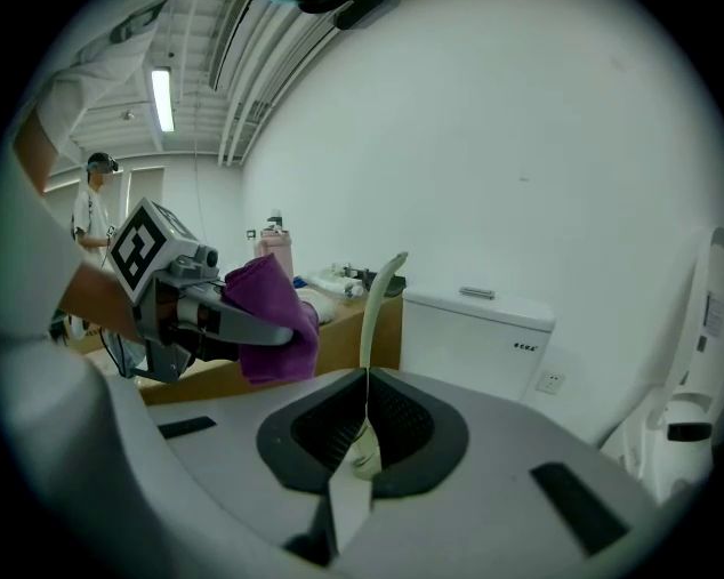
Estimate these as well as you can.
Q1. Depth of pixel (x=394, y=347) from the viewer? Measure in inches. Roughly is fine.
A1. 28 in

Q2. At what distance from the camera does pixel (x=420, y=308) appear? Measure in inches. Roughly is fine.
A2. 17 in

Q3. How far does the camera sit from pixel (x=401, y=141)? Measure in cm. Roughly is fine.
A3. 59 cm

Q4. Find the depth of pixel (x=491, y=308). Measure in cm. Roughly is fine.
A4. 31 cm

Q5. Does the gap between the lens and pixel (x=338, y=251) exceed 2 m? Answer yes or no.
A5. No

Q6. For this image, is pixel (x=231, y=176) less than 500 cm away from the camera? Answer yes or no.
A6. Yes

